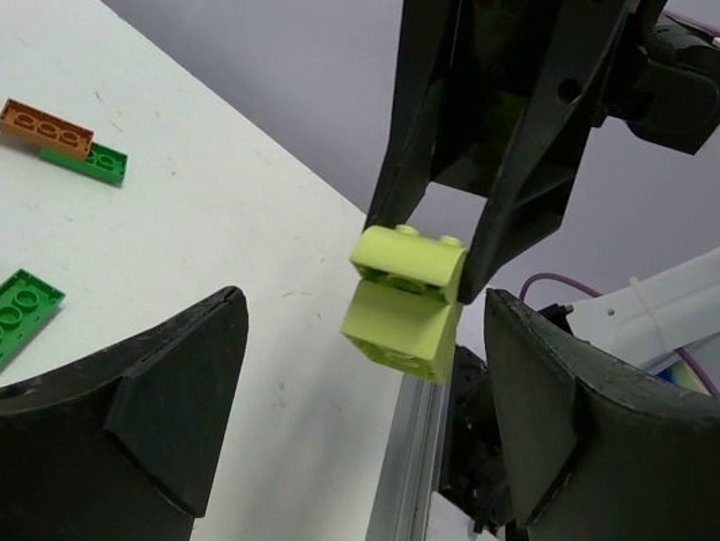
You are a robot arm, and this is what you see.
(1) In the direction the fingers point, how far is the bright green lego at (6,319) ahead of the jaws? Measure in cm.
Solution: 7.9 cm
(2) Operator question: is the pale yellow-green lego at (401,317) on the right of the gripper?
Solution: yes
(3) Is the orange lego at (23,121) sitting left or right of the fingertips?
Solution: left
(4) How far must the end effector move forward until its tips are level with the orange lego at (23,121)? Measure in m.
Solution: 0.252 m
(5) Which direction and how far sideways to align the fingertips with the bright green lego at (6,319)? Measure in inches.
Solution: left 8.7 in
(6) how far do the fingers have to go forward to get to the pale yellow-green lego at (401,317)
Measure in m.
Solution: 0.006 m
